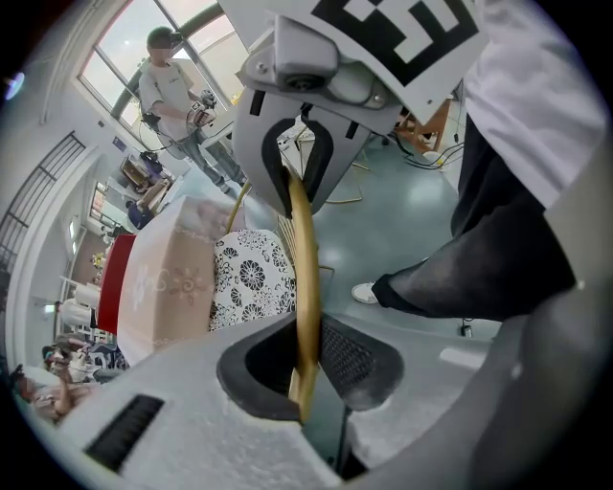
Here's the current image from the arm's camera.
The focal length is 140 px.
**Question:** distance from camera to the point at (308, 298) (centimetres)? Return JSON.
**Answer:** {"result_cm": 9.7}

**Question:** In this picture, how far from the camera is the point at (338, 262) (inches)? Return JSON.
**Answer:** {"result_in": 33.4}

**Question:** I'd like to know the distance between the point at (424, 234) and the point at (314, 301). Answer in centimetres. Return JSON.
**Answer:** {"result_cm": 97.2}

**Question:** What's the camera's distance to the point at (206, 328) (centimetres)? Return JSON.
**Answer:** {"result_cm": 37.8}

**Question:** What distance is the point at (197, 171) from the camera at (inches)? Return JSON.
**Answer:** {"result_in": 94.2}

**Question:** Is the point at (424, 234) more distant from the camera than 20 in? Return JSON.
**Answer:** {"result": true}

